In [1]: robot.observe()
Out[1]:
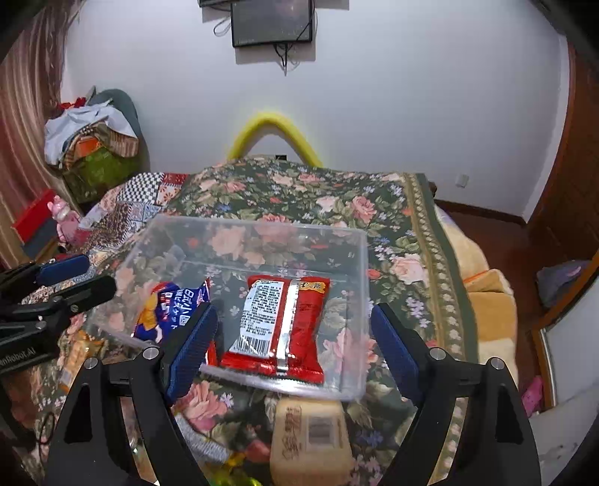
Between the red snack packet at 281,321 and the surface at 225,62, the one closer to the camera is the red snack packet at 281,321.
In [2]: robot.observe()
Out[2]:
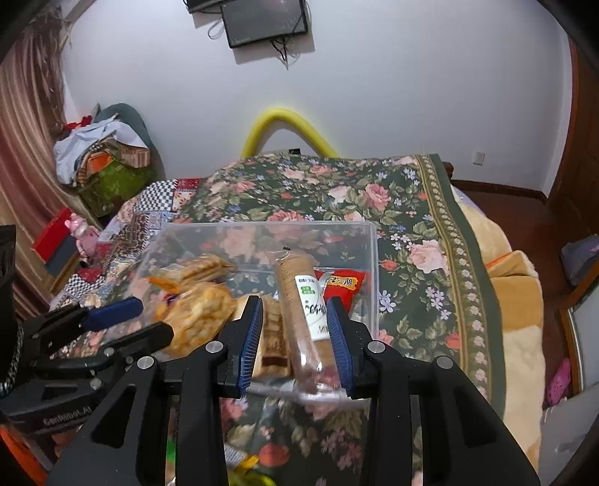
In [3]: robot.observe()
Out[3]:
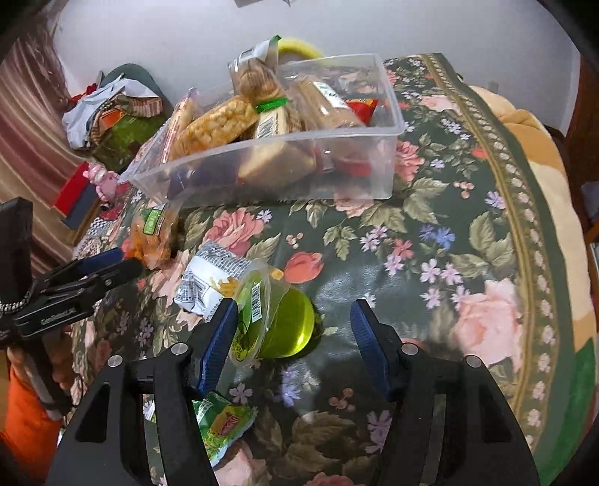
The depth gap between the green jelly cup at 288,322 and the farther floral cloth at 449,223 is 26 millimetres.
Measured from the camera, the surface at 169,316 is 168 millimetres away.
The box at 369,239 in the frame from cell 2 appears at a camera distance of 198 millimetres.
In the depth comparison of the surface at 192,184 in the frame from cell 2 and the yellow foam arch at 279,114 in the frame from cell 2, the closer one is the surface at 192,184 in the frame from cell 2.
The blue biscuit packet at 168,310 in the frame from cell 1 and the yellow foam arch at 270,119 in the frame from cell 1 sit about 1163 millimetres from each other.
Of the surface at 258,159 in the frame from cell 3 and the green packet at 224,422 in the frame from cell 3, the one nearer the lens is the green packet at 224,422 in the frame from cell 3.
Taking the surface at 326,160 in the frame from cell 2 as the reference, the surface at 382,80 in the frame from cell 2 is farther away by 276 millimetres.
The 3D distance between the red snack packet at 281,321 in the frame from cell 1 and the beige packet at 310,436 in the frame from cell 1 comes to 108 millimetres.
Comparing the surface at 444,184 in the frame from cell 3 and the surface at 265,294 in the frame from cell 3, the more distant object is the surface at 444,184 in the frame from cell 3.
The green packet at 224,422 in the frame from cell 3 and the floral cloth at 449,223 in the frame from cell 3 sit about 189 millimetres from each other.
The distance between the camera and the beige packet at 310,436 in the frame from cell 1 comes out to 120 millimetres.
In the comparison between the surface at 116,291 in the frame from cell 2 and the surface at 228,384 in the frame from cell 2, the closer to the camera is the surface at 228,384 in the frame from cell 2.
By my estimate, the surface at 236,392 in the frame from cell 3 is 121 millimetres from the camera.
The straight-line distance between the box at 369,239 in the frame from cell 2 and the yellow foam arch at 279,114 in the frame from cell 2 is 1124 millimetres.
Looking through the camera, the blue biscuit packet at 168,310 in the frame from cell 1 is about 195 millimetres away.
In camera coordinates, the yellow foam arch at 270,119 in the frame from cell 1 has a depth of 1087 millimetres.
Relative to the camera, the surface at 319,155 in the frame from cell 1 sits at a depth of 1239 millimetres.
